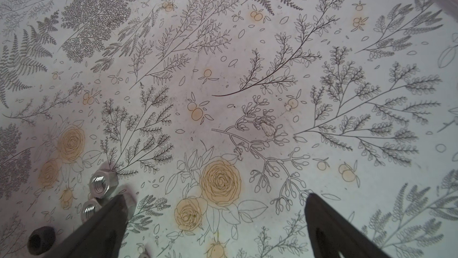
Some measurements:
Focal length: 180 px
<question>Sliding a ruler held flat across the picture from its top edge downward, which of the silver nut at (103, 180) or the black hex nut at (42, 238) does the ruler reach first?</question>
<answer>The silver nut</answer>
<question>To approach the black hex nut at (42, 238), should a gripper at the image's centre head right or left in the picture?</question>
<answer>Left</answer>
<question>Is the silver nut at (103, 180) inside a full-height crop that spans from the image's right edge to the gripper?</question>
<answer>No</answer>
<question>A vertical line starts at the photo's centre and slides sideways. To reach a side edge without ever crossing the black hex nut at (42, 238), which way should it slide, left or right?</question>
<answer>Right</answer>
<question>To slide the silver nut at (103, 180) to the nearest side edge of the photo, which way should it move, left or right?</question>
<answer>Left</answer>
